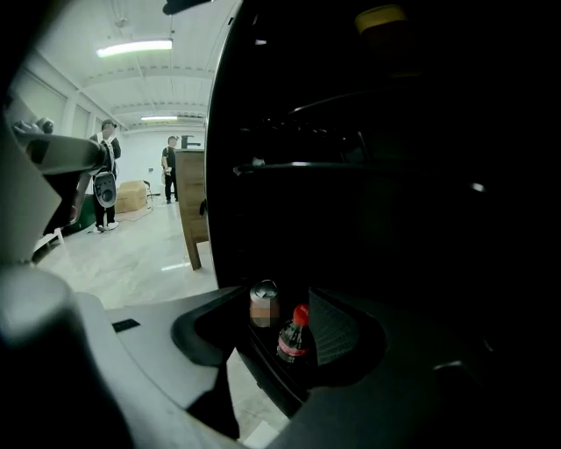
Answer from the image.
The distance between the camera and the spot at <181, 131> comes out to 3.7 m.
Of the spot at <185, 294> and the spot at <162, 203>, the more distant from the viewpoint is the spot at <162, 203>.
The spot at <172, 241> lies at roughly 1.1 m from the camera.
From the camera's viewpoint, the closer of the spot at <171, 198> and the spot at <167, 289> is the spot at <167, 289>.
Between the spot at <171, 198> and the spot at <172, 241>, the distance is 2.9 m.
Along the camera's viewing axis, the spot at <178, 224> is 1.6 m out.
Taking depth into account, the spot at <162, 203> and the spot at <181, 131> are 3.1 m apart.
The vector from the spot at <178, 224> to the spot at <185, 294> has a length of 1.4 m.
